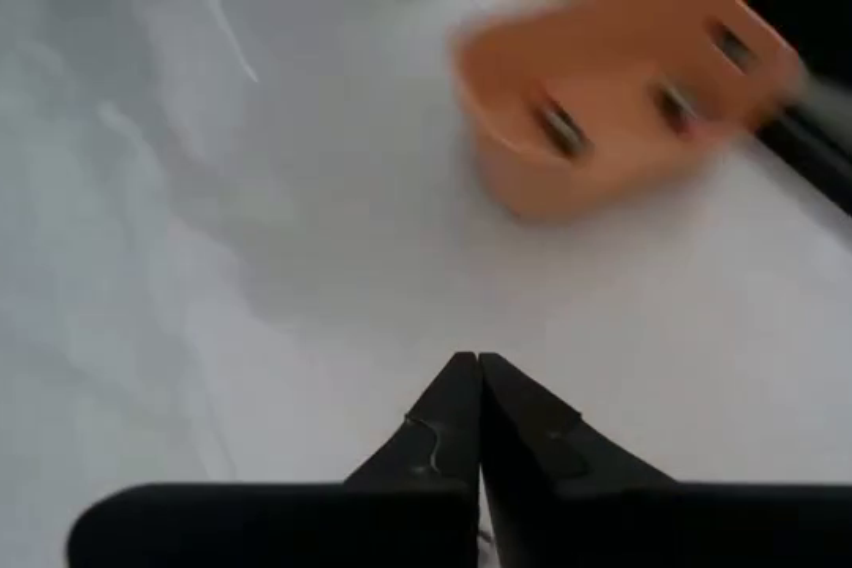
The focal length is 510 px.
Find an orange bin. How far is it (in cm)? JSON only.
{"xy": [594, 54], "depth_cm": 30.3}
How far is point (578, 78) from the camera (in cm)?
31.0
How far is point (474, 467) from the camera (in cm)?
6.1
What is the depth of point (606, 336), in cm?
23.7
